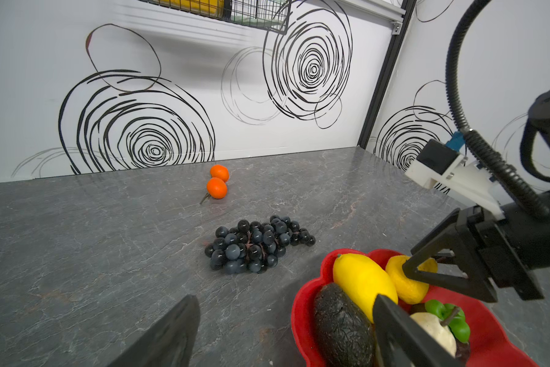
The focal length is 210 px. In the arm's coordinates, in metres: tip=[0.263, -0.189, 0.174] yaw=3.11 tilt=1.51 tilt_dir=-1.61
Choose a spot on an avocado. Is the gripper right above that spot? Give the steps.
Avocado: at (344, 334)
Going straight down, the gripper lands: below the image
Error right in the image: about 0.075 m
Error up in the image: about 0.045 m
Image right, in the arm's axes = (cos(yaw), sin(yaw)) = (cos(3.11), sin(3.11)) = (-1.000, 0.032)
Image up, in the arm's axes = (-sin(yaw), cos(yaw)) = (-0.032, -1.000)
Move = error right * image right + error up * image up = 0.075 * (-1.000, 0.032) + 0.045 * (-0.032, -1.000) = (-0.076, -0.043) m
Goal = tip + move = (0.263, -0.189) + (-0.076, -0.043) = (0.187, -0.232) m
Distance to move = sqrt((-0.076)^2 + (-0.043)^2) = 0.087 m
Lined up (within 0.02 m)? 0.087 >= 0.02, so no
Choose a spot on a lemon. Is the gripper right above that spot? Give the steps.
Lemon: at (361, 277)
Going straight down, the gripper lands: below the image
Error right in the image: about 0.103 m
Error up in the image: about 0.097 m
Image right, in the arm's axes = (cos(yaw), sin(yaw)) = (cos(3.11), sin(3.11)) = (-1.000, 0.032)
Image up, in the arm's axes = (-sin(yaw), cos(yaw)) = (-0.032, -1.000)
Move = error right * image right + error up * image up = 0.103 * (-1.000, 0.032) + 0.097 * (-0.032, -1.000) = (-0.106, -0.094) m
Goal = tip + move = (0.263, -0.189) + (-0.106, -0.094) = (0.157, -0.283) m
Distance to move = sqrt((-0.106)^2 + (-0.094)^2) = 0.142 m
Lined up (within 0.02 m)? 0.142 >= 0.02, so no
